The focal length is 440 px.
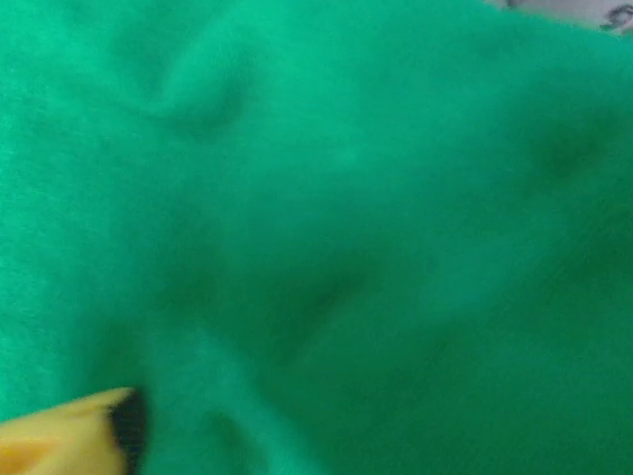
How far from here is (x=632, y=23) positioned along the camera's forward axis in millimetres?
213

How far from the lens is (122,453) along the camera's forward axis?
0.08 metres

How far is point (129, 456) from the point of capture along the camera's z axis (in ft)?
0.28

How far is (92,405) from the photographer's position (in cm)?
8.1

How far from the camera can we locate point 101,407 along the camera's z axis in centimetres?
7.9
